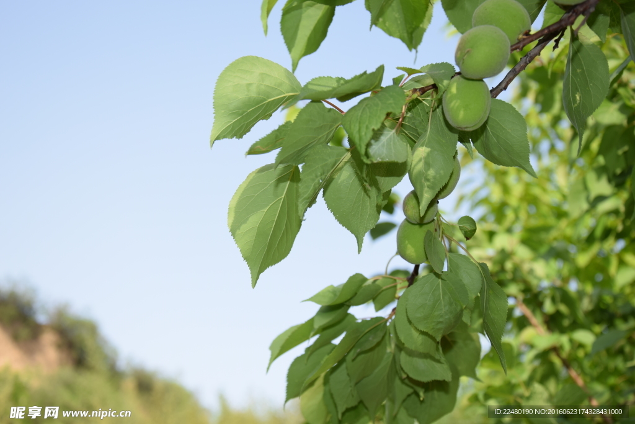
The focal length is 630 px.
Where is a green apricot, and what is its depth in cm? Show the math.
Location: (467, 103)
Endpoints: (466, 78), (467, 130)
Apparent size = √((467 − 466)² + (130 − 78)²) = 52 px
Actual size ≈ 3.2 cm
Distance from the camera = focal length × actual size / apparent size = 630 × 3.2 / 52 = 38.8 cm
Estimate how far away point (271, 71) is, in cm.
42.0
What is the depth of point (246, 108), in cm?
41.4
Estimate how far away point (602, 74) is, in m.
0.46
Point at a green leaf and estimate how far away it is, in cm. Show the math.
Location: (265, 216)
Endpoints: (253, 285), (274, 166)
Apparent size = √((274 − 253)² + (285 − 166)²) = 121 px
Actual size ≈ 8.6 cm
Distance from the camera = focal length × actual size / apparent size = 630 × 8.6 / 121 = 44.8 cm
